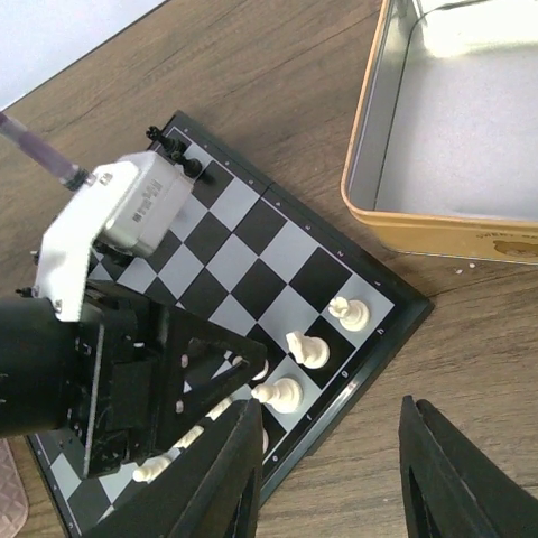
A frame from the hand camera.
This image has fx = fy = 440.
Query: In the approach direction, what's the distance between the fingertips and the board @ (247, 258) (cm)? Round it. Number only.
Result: 20
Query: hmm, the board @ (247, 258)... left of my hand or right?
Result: left
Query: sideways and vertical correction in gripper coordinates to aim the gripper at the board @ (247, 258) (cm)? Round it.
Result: 6 left and 5 down
